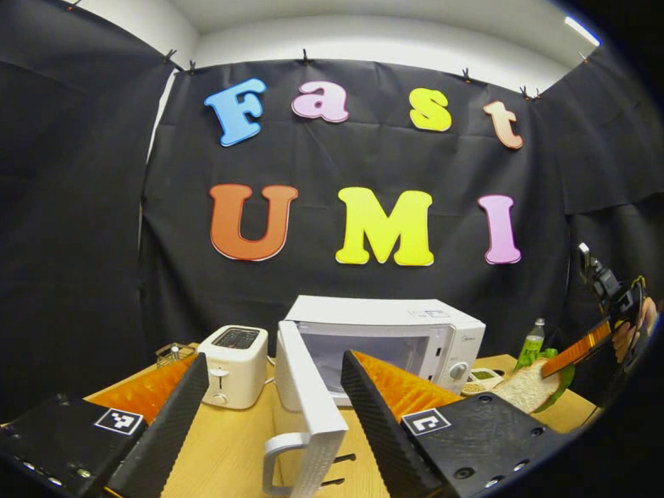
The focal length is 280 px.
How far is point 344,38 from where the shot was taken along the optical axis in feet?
3.296

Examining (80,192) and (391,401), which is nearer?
(391,401)

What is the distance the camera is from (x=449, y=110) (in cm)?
93.1

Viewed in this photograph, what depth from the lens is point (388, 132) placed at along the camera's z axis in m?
0.922

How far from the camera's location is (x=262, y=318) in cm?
86.1

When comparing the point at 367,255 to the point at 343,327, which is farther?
the point at 367,255

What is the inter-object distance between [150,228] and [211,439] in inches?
32.23

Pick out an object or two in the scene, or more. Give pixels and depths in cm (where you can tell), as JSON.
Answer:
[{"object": "white toaster", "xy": [235, 362], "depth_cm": 43.4}, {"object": "sandwich", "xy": [527, 389]}, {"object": "white microwave", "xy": [387, 334], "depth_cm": 45.1}]

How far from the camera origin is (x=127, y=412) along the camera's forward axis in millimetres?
62

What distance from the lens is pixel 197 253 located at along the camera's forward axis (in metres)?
0.844

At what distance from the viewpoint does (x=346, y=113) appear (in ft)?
3.019

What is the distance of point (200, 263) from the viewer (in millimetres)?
845

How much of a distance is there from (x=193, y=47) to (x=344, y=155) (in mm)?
1316

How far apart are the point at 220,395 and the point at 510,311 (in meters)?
0.980

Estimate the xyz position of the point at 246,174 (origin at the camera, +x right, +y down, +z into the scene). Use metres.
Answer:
(-0.292, -0.300, 0.883)

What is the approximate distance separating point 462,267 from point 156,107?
1327 millimetres

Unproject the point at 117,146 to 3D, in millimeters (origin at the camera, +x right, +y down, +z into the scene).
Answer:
(-703, -398, 634)
